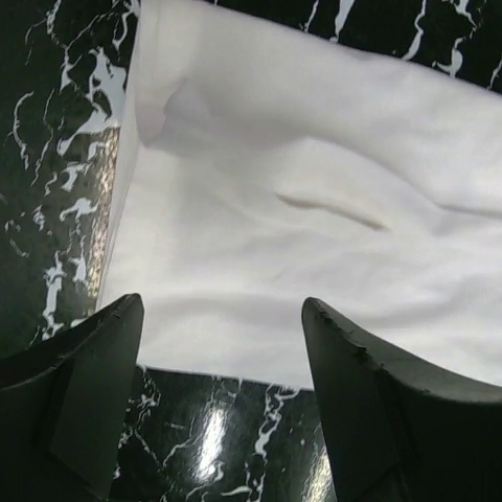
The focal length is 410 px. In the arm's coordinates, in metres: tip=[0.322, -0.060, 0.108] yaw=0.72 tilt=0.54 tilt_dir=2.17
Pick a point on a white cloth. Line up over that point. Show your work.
White cloth: pixel (303, 166)
Where the gripper would land: (212, 239)
Gap right in the image ≈ 0.050 m
Gap up in the image ≈ 0.041 m
Image right, in the arm's axes = (cos(yaw), sin(yaw)) = (cos(0.72), sin(0.72)) = (0.752, 0.659)
Image up, in the arm's axes = (-sin(yaw), cos(yaw)) = (-0.659, 0.752)
Move = gap right × image right + gap up × image up = 0.050 × (0.752, 0.659) + 0.041 × (-0.659, 0.752) = (0.011, 0.064) m
Target = tip + move = (0.322, -0.060) + (0.011, 0.064) = (0.333, 0.004) m
Distance to move = √(0.011² + 0.064²) = 0.065 m
Lined up to begin with (within 0.02 m)? 0.065 ≥ 0.02, so no
